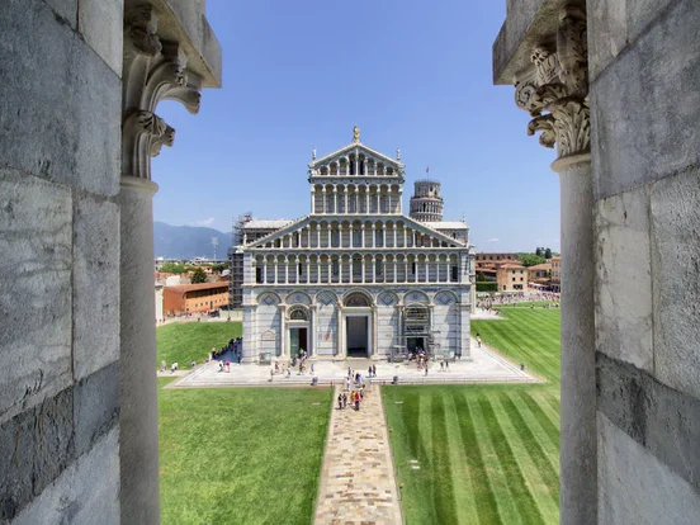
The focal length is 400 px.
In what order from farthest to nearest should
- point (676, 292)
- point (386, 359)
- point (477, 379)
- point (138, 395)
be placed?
point (386, 359), point (477, 379), point (138, 395), point (676, 292)

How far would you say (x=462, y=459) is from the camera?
48.1ft

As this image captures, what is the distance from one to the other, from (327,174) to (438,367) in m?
17.4

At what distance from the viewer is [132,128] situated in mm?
3342

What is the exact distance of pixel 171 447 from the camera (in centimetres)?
1640

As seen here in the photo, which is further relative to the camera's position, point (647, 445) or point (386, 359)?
point (386, 359)

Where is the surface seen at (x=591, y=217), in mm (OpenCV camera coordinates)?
(1962, -364, 3261)

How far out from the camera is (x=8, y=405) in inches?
59.6

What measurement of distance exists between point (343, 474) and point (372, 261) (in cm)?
1951

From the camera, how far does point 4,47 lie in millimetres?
1506

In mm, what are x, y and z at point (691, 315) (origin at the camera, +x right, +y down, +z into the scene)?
(1393, 215, 1635)

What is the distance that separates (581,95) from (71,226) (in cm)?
376

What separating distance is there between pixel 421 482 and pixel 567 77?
13.3 meters

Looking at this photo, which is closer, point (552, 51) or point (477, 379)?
point (552, 51)

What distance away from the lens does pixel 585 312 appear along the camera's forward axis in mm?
3323

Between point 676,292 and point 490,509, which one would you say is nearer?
point 676,292

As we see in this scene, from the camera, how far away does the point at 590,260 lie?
130 inches

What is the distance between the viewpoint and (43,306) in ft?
5.63

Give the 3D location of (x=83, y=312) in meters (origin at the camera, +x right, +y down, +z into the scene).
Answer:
(-1.34, 0.25, 2.02)

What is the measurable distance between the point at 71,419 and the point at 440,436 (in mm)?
16996

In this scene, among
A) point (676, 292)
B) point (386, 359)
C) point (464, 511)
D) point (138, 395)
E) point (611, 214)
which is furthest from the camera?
point (386, 359)

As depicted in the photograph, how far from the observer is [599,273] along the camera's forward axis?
2.39 m

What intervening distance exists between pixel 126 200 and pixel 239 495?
1237 cm
